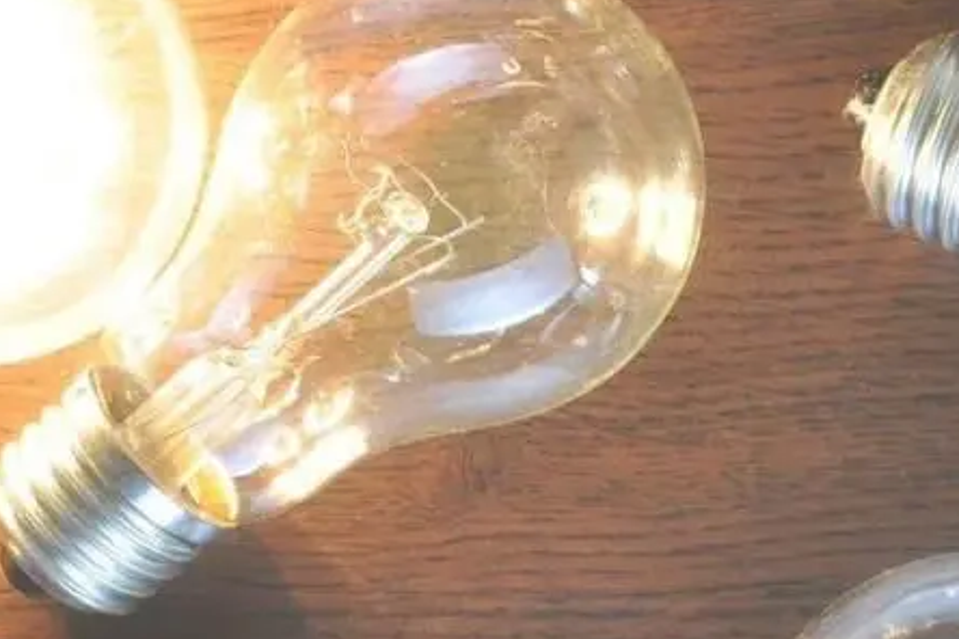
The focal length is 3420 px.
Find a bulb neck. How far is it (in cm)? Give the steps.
Pixel: (89, 506)
Endpoints: (48, 409), (132, 609)
Size in the image = sqrt((132 - 48)^2 + (609 - 409)^2) = 217 px
Physical size: about 2.8 cm
Distance = focal length * physical size / size in the image = 3420 * 2.8 / 217 = 44.1 cm
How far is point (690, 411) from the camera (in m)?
0.466
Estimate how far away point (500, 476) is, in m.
0.466
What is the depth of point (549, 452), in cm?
46.6
